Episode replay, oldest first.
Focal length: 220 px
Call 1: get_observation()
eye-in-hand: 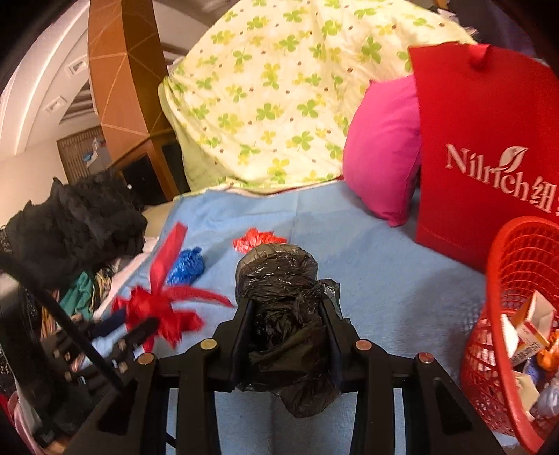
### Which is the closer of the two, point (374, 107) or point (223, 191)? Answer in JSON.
{"value": "point (374, 107)"}

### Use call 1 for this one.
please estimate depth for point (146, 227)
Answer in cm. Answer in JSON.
{"value_cm": 81.2}

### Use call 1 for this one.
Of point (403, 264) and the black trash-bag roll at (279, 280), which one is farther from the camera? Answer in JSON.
{"value": "point (403, 264)"}

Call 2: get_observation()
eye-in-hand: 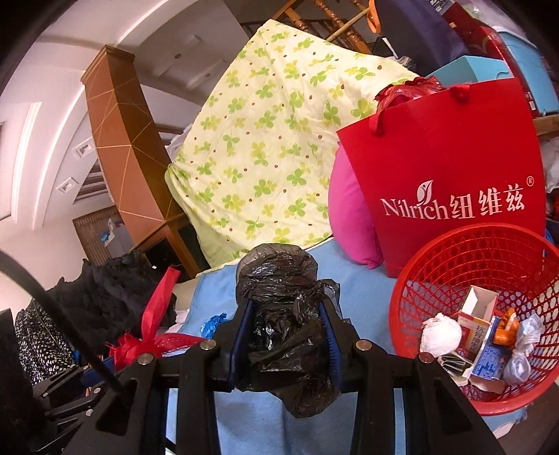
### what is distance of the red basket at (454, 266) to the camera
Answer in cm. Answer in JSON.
{"value_cm": 23.2}

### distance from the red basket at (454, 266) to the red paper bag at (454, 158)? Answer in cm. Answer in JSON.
{"value_cm": 14.8}

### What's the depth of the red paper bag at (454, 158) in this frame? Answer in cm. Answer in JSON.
{"value_cm": 18.6}

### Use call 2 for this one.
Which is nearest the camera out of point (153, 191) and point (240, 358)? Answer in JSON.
{"value": "point (240, 358)"}

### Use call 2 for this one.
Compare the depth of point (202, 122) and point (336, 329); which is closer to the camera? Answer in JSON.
{"value": "point (336, 329)"}

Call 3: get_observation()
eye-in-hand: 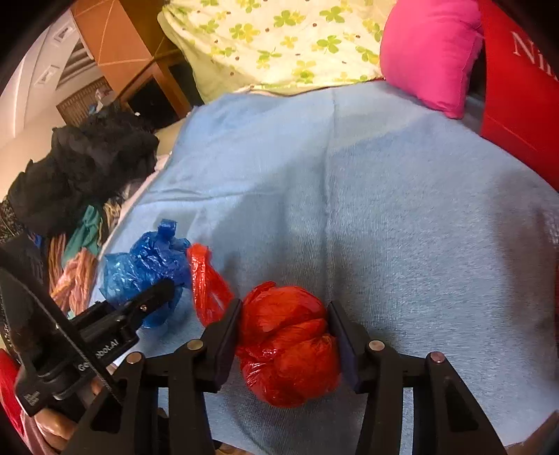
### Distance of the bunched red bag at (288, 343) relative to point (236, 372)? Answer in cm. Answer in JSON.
{"value_cm": 7.2}

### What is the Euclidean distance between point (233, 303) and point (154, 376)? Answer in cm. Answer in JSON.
{"value_cm": 5.9}

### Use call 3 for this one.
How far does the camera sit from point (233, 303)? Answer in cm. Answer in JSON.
{"value_cm": 11.2}

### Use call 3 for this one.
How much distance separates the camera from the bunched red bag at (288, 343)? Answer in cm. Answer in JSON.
{"value_cm": 9.3}

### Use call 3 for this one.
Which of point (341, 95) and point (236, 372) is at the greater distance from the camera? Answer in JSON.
{"value": "point (341, 95)"}

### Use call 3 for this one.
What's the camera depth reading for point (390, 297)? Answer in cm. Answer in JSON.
{"value_cm": 13.2}

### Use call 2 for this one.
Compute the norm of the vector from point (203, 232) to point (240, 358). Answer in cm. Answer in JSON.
{"value_cm": 131.9}

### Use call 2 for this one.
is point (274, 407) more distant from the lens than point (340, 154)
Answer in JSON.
{"value": false}

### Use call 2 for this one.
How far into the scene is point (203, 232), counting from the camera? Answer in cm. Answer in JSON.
{"value_cm": 129.5}

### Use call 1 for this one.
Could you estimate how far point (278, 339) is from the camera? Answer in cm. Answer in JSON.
{"value_cm": 9.6}

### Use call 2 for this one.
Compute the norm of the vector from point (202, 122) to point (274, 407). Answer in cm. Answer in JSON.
{"value_cm": 142.8}

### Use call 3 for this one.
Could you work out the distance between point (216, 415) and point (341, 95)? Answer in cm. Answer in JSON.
{"value_cm": 59.8}

